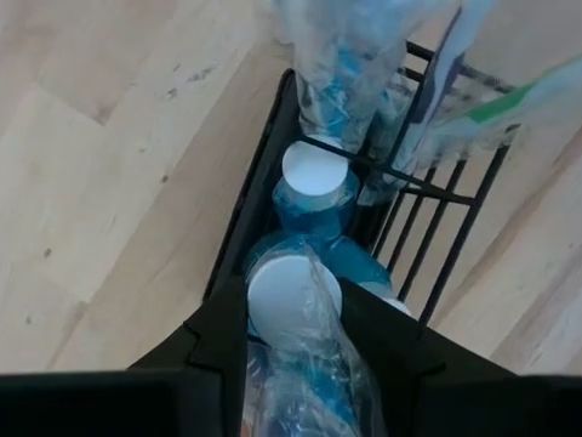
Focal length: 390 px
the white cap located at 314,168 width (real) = 1.9 centimetres
